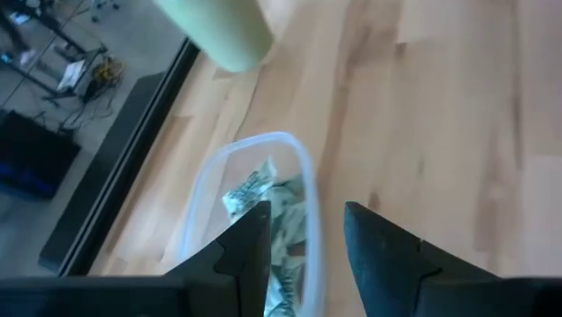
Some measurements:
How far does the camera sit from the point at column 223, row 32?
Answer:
Estimated at 0.310 m.
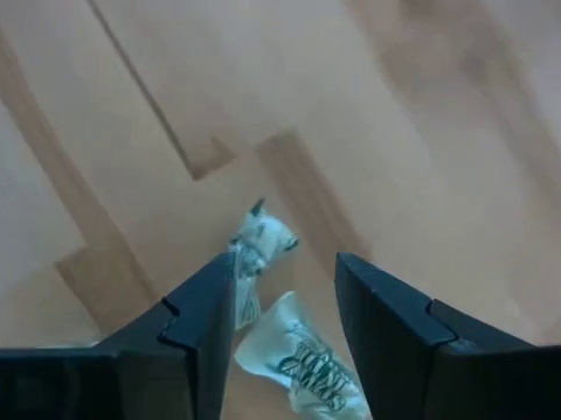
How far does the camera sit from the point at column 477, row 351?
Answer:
Estimated at 0.058 m.
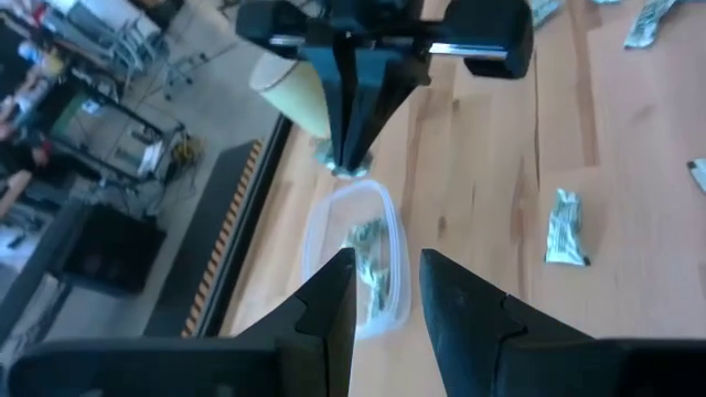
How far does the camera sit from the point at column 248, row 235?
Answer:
Estimated at 0.492 m.
